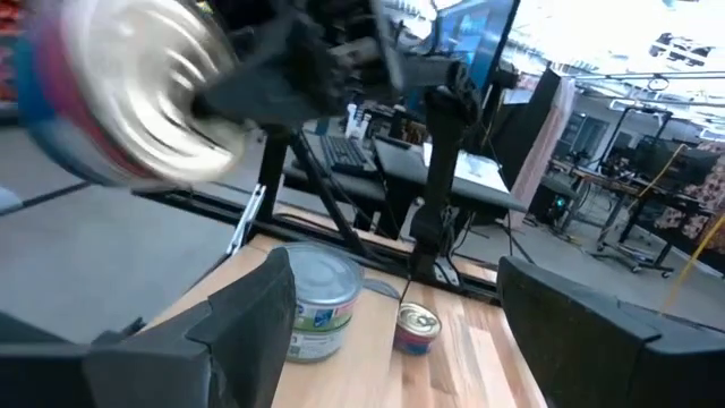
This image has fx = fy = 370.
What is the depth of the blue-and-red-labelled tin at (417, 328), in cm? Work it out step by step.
Real span ≈ 7.9 cm
Opposite edges: (414, 353), (421, 306)
Span in pixels = √((421 − 414)² + (353 − 306)²) = 48 px
Distance = focal length × real span ÷ span in pixels = 370 × 7.9 ÷ 48 = 60.9 cm
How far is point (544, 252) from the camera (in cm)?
392.1
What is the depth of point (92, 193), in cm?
238.0
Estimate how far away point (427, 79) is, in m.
0.448
